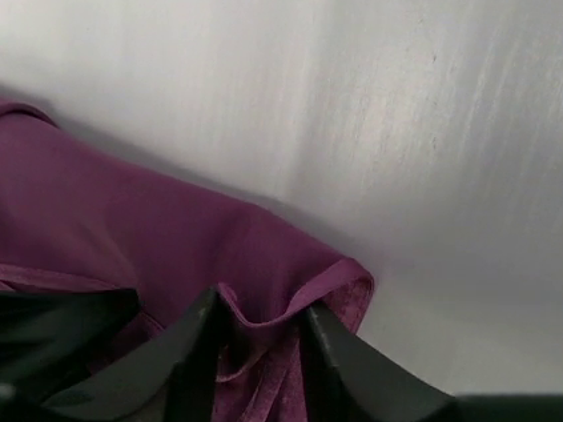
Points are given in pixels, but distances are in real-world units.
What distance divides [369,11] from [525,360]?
0.311 ft

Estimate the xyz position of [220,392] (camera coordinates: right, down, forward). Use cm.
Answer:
(-1.8, 5.4, 15.2)

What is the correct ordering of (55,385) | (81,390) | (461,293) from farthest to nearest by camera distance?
(55,385), (461,293), (81,390)

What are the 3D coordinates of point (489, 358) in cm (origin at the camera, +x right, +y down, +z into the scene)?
(5.3, 3.8, 13.2)

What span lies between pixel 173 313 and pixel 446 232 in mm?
99

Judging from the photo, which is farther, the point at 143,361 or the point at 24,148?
the point at 24,148

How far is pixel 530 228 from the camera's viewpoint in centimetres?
12.0

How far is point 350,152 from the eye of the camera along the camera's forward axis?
146 mm

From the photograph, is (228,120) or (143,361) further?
(228,120)

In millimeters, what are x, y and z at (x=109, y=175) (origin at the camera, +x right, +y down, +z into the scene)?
(-66, -14, 198)

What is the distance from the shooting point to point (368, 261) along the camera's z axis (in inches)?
5.89

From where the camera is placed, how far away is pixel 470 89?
0.402 feet

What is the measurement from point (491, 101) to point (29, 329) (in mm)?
157

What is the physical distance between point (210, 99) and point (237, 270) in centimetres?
5.9

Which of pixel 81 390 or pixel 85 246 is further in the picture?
pixel 85 246

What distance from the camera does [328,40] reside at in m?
0.144

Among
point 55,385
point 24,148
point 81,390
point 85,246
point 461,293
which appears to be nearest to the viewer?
point 81,390

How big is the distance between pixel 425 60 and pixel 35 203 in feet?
0.555

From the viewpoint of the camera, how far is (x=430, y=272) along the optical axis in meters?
0.138

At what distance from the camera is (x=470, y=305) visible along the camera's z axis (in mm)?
133

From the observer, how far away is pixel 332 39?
14.3 centimetres

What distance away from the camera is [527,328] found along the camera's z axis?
0.125 m

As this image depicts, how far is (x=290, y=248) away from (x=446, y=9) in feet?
0.240
